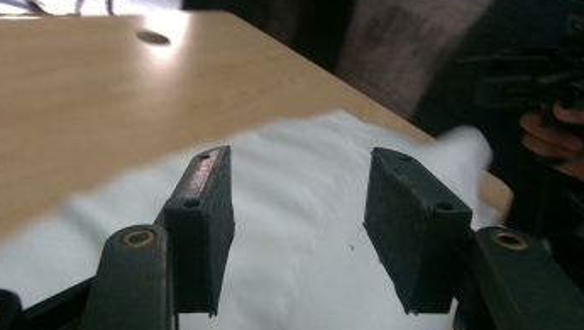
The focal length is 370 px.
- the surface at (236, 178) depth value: 36.0 centimetres
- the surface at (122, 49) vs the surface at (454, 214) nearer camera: the surface at (454, 214)
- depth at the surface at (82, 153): 31.5 centimetres
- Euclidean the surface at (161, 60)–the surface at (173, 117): 13.5 centimetres
